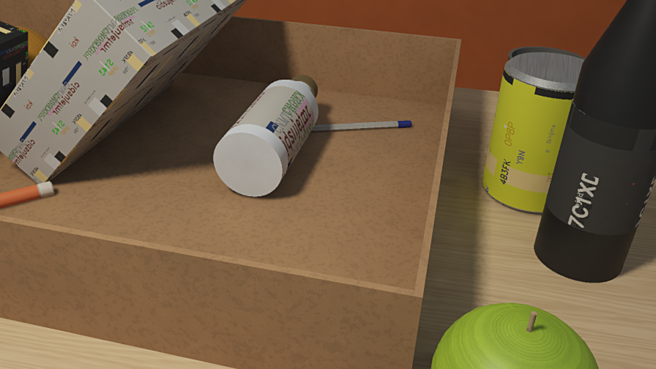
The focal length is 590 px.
The estimated depth of the bottle at (267, 137) from the camera is 44.3 centimeters.
The estimated distance from the pencil at (361, 126) to the surface at (337, 60) is 10.5 centimeters.
Of the pencil at (361, 126) and the can at (529, 128), the one with the larger depth is the pencil.
The surface at (485, 72) sits deeper in the scene than the surface at (271, 212), by 46.4 centimeters.
Taking the surface at (73, 107) as the reference, the surface at (337, 60) is farther away by 21.7 centimeters.
